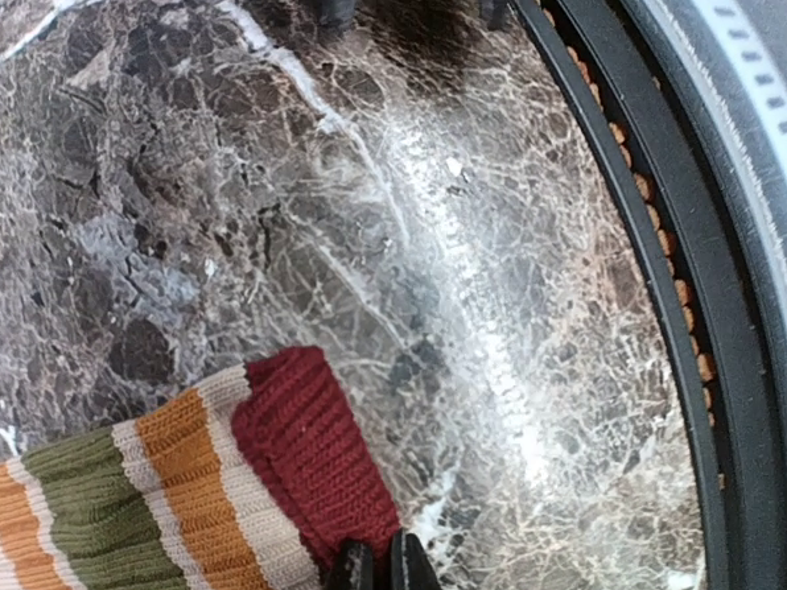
In the wrist camera image, does the black edge rail seen at (627, 90) need to be moved right or left to be at the bundled striped sock seen at (137, 523)?
Answer: left
Toward the black edge rail seen at (627, 90), does the bundled striped sock seen at (137, 523) need to move up or down in the image?
Answer: up
